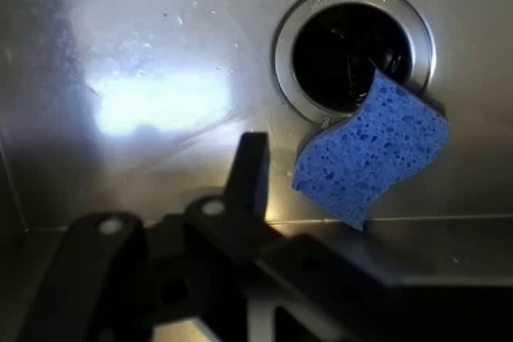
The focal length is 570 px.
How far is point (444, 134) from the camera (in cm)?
41.8
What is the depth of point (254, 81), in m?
0.427
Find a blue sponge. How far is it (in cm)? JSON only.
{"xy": [368, 153], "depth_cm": 42.6}
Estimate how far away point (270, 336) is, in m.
0.098
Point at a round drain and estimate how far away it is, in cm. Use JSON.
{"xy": [351, 33], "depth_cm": 44.7}
